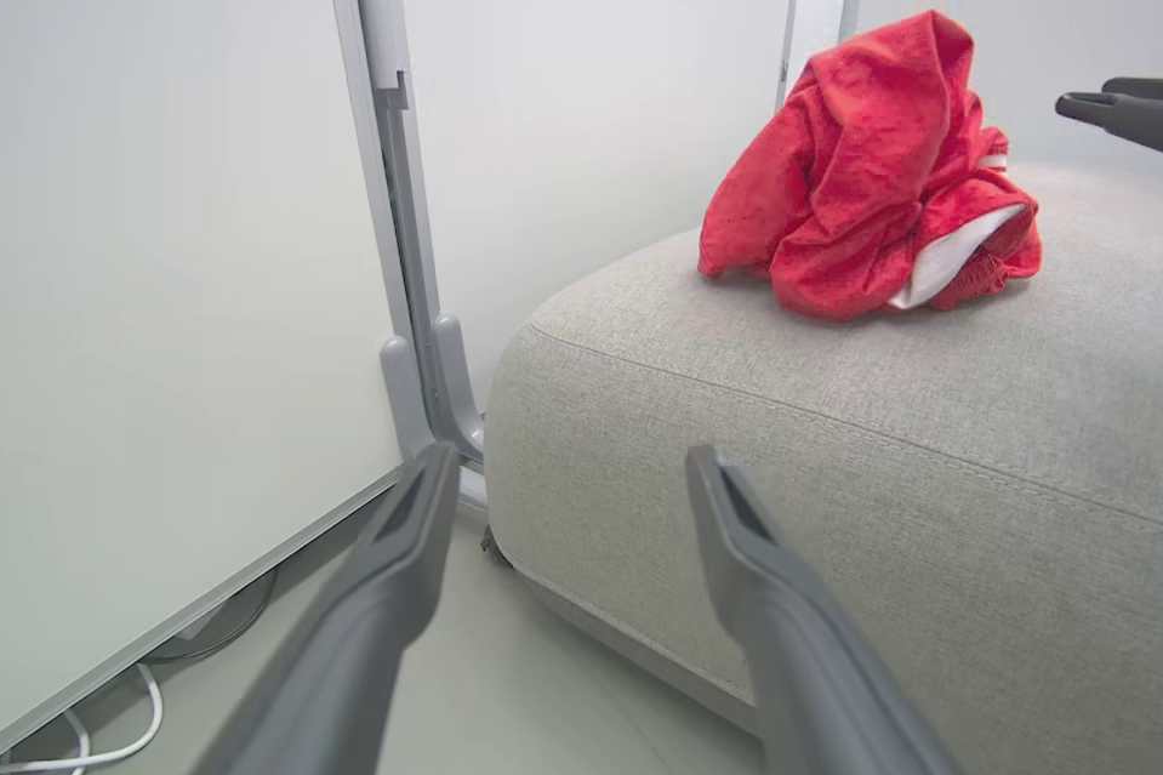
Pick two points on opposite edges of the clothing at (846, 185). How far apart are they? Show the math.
Physical size ≈ 15.3 cm
Edges: (801, 69), (896, 310)
Apparent size = √((896 - 801)² + (310 - 69)²) = 259 px
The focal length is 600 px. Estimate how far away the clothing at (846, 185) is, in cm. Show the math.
Depth = focal length · physical size / apparent size = 600 · 15.3 / 259 = 35.4 cm
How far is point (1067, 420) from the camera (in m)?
0.29
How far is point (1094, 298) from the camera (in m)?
0.38
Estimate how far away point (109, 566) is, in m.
0.48
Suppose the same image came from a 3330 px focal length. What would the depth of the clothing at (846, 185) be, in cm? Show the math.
Depth = focal length · physical size / apparent size = 3330 · 15.3 / 259 = 196.7 cm
